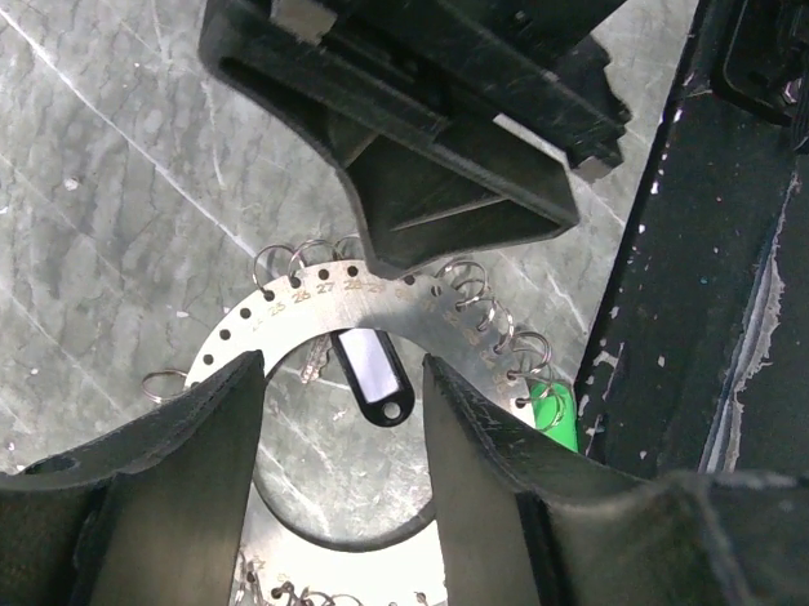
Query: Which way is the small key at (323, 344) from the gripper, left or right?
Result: Left.
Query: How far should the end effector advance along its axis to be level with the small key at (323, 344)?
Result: 48 mm.
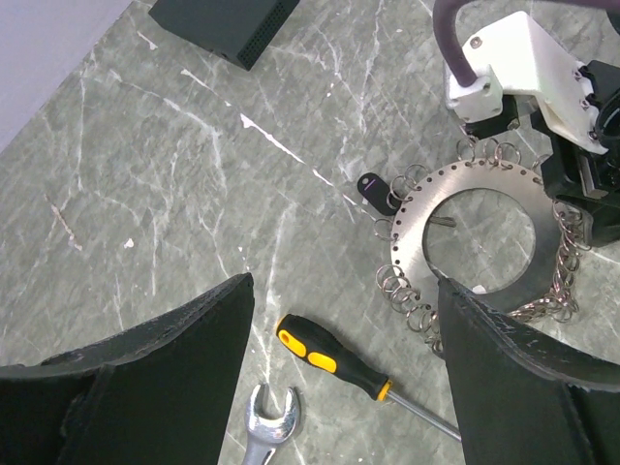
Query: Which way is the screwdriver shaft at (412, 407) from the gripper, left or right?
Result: Right.
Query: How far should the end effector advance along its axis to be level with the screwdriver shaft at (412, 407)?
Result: 15 mm.
